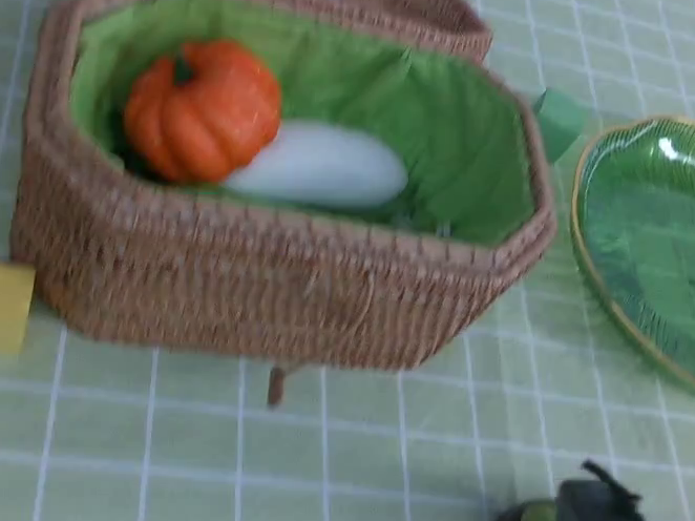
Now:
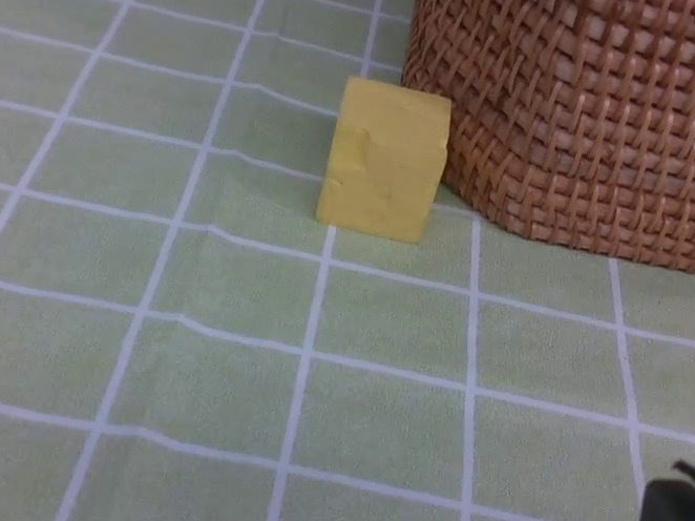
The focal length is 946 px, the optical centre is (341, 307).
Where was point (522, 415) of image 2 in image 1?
[71, 482]
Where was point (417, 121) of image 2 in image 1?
[8, 289]
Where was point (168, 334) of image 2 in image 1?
out of view
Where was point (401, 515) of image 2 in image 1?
out of view
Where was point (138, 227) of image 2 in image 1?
out of view
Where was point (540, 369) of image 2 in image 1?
[89, 446]
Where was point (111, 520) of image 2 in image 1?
out of view
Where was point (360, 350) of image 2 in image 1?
out of view
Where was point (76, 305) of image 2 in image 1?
out of view
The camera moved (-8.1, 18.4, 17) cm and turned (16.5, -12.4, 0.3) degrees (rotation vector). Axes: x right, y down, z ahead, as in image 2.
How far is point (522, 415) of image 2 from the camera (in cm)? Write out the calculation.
In image 1: (71, 482)
Lens distortion: small
Without the rotation = (71, 482) rotated by (-16.5, 12.4, -0.3) degrees = (270, 777)
Disparity in y = 777 - 415 = 362 px
Pixels from centre = 777 - 307 = 470 px
Depth = (focal length × move down - pixels from centre × move ahead) / disparity = (946 × 18.4 - 470 × 17) / 362 = (17406.4 - 7990) / 362 = 9416.4 / 362 = 26.0 cm
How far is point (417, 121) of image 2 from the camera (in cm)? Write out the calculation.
In image 1: (8, 289)
Lens distortion: small
Without the rotation = (8, 289) rotated by (-16.5, 12.4, -0.3) degrees = (219, 564)
Disparity in y = 564 - 121 = 443 px
Pixels from centre = 564 - 307 = 257 px
Depth = (focal length × move down - pixels from centre × move ahead) / disparity = (946 × 18.4 - 257 × 17) / 443 = (17406.4 - 4369) / 443 = 13037.4 / 443 = 29.4 cm
